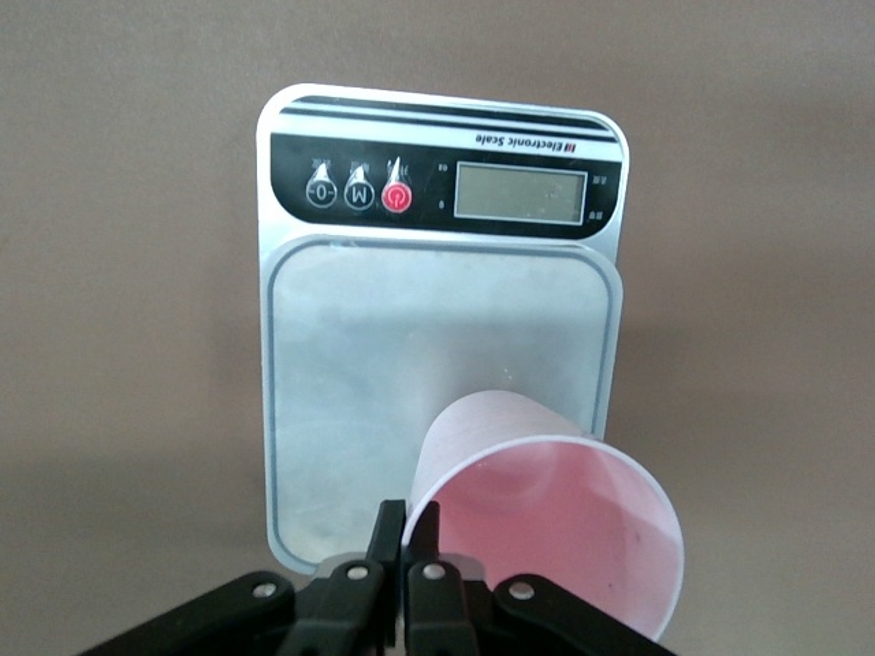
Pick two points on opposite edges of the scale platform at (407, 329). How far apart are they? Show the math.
True size ≈ 14.2 cm
Endpoints: (263, 329), (617, 329)
Apparent size = 617 - 263 = 354 px
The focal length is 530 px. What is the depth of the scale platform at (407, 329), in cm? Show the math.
Distance from the camera = focal length × true size / apparent size = 530 × 14.2 / 354 = 21.3 cm
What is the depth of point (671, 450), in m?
0.276
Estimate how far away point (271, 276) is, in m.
0.197
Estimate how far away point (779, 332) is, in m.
0.267
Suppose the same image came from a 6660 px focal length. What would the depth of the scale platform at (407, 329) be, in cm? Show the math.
Distance from the camera = focal length × true size / apparent size = 6660 × 14.2 / 354 = 267.2 cm
